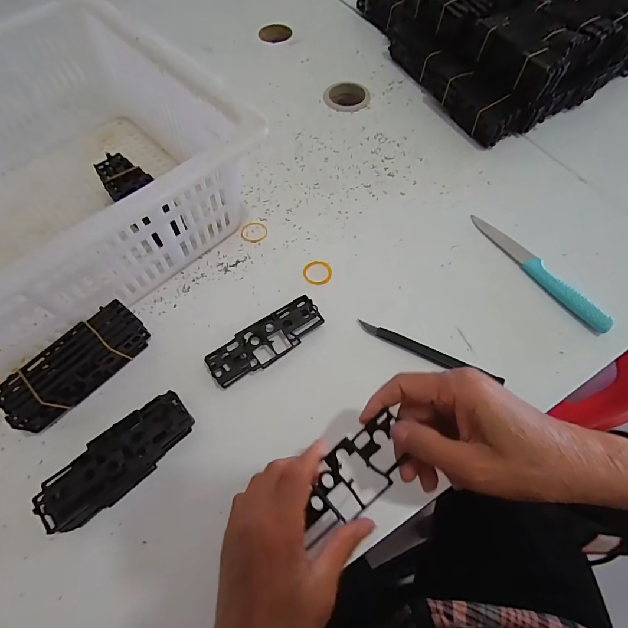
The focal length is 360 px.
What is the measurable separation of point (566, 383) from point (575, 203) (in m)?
0.233

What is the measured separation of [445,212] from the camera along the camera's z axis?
453 mm

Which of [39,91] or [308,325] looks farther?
[39,91]

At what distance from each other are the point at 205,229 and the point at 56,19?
0.348 metres

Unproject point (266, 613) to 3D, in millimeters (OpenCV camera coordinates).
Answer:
(-26, 164, 200)

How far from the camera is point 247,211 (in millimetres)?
464

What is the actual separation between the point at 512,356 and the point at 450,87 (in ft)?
1.243

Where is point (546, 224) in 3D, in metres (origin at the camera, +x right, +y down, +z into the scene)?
(0.277, -0.106, 0.433)

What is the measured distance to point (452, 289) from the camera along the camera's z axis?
404mm

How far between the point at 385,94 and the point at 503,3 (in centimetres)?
18.3

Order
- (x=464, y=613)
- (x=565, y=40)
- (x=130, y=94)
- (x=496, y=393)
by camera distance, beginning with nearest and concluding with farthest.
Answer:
(x=496, y=393) < (x=464, y=613) < (x=565, y=40) < (x=130, y=94)

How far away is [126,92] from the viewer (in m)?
0.527

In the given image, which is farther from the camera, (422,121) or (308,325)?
(422,121)

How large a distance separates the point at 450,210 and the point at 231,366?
1.059ft

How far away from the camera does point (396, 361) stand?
1.188 ft

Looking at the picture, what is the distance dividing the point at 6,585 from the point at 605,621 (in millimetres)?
641

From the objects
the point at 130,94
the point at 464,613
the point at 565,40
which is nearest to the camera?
the point at 464,613

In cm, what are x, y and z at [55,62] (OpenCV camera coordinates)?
(-33.8, -32.9, 47.8)

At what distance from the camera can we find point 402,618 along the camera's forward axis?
34.3 centimetres

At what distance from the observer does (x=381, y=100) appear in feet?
1.822

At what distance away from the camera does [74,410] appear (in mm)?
350

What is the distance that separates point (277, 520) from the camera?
217mm

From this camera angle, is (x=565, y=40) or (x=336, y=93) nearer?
(x=565, y=40)
